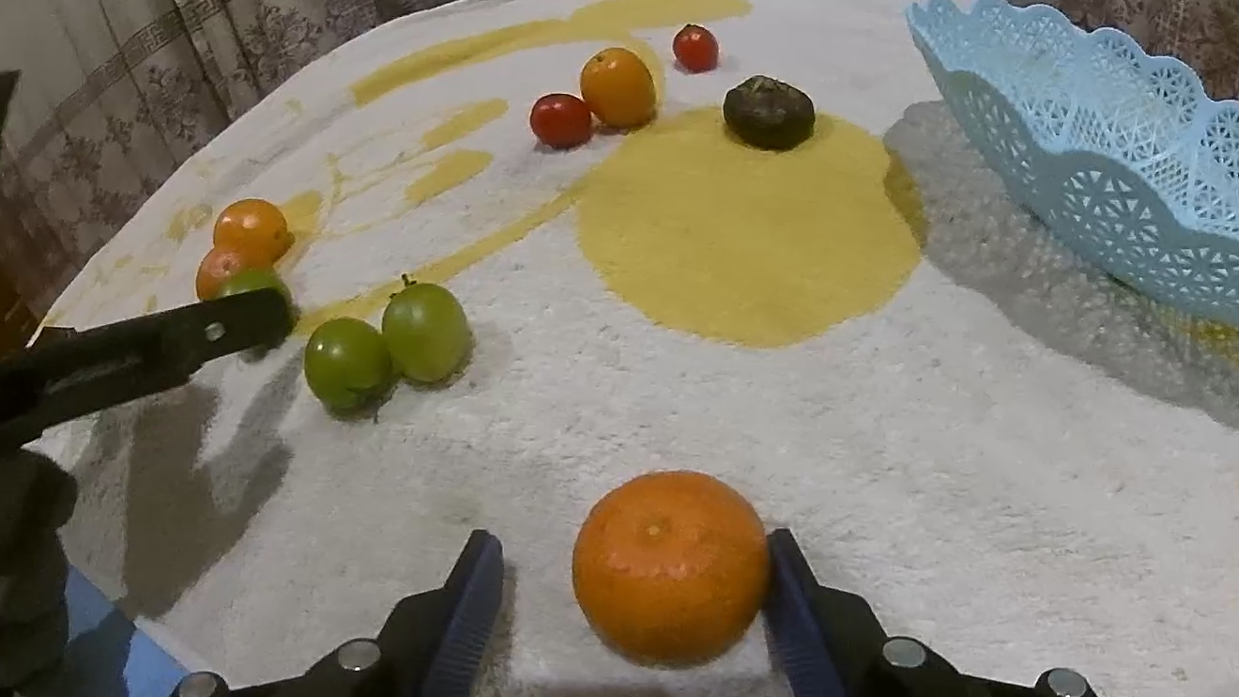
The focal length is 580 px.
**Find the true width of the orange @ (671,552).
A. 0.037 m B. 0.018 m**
A

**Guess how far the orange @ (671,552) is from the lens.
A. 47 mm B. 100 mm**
B

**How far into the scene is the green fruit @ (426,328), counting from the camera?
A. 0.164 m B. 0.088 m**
A

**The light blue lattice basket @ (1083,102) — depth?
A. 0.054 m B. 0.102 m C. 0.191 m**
C

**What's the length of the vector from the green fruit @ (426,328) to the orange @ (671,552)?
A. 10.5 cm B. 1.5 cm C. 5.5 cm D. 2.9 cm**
A

